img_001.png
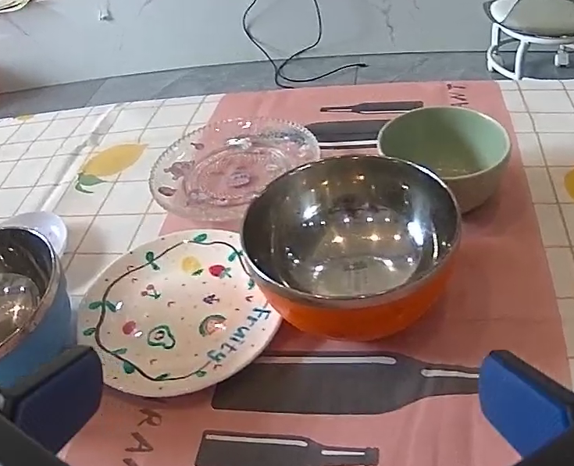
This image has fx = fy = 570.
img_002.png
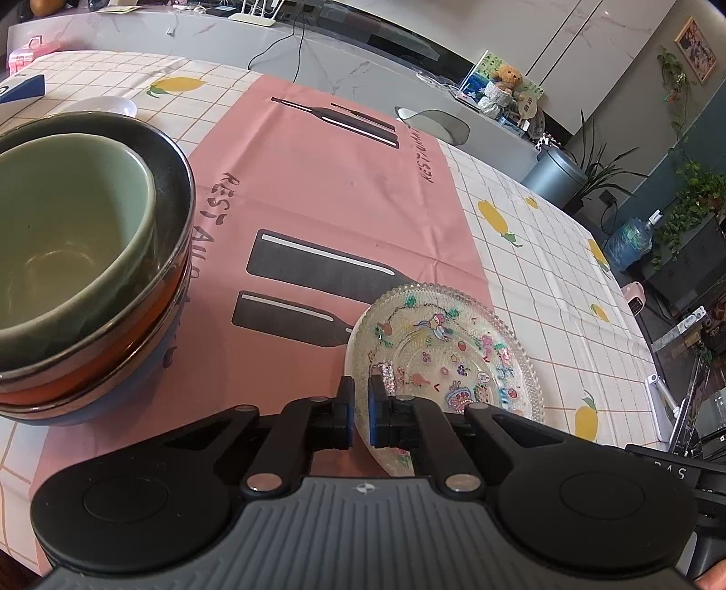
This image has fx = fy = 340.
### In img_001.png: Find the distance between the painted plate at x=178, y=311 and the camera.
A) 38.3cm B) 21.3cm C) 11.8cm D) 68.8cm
A) 38.3cm

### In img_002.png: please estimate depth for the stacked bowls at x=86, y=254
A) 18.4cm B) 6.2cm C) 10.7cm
C) 10.7cm

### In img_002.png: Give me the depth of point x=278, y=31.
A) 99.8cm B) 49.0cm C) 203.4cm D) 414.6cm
A) 99.8cm

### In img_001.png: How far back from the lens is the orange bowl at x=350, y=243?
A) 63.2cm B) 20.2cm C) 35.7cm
C) 35.7cm

